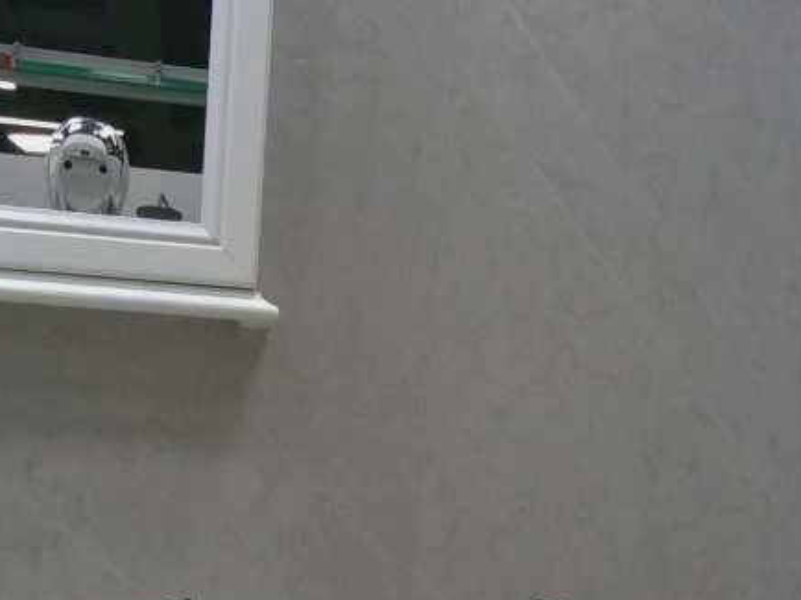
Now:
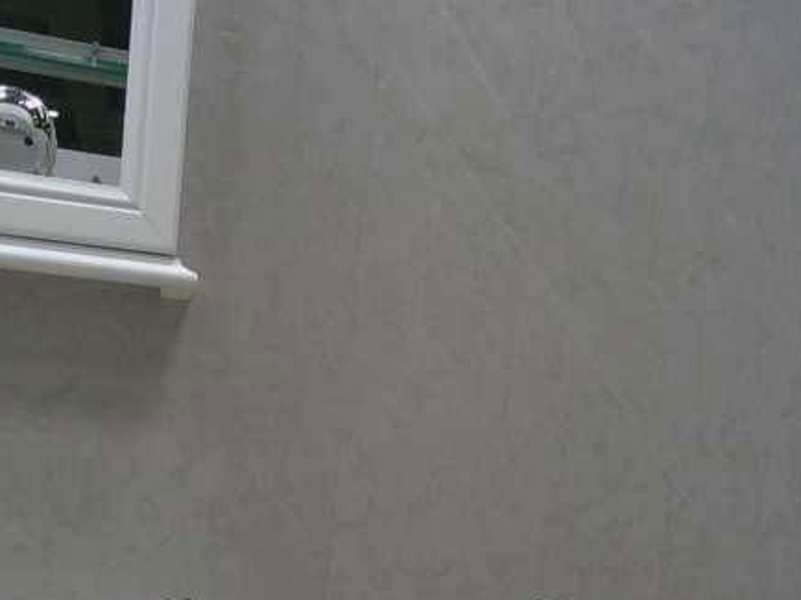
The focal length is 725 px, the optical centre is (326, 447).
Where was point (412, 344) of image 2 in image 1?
[493, 366]
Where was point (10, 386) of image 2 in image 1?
[95, 420]
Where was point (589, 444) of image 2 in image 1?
[681, 463]
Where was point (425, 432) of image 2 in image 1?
[508, 456]
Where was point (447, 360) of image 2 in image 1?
[530, 382]
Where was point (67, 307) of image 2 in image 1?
[149, 341]
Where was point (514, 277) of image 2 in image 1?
[598, 294]
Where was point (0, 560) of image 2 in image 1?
[89, 589]
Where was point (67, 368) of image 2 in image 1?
[150, 400]
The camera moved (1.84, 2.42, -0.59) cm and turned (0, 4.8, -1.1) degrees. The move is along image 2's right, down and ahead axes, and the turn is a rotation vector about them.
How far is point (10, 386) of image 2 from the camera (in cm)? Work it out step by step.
Same point in image 1: (95, 420)
Lens distortion: small
Without the rotation = (95, 420) rotated by (0, -4.8, 1.1) degrees = (27, 414)
Parallax in y = 414 − 386 = 28 px
Pixels from centre = 414 − 447 = -33 px
Depth = (focal length × move down − pixels from centre × move ahead) ÷ parallax = (725 × 2.42 − (-33) × (-0.59)) ÷ 28 = (1754.5 − 19.47) ÷ 28 = 1735.03 ÷ 28 = 62.0 cm
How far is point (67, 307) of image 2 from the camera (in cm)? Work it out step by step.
Same point in image 1: (149, 341)
Lens distortion: small
Without the rotation = (149, 341) rotated by (0, -4.8, 1.1) degrees = (85, 334)
Parallax in y = 334 − 307 = 27 px
Pixels from centre = 334 − 447 = -113 px
Depth = (focal length × move down − pixels from centre × move ahead) ÷ parallax = (725 × 2.42 − (-113) × (-0.59)) ÷ 27 = (1754.5 − 66.67) ÷ 27 = 1687.83 ÷ 27 = 62.5 cm
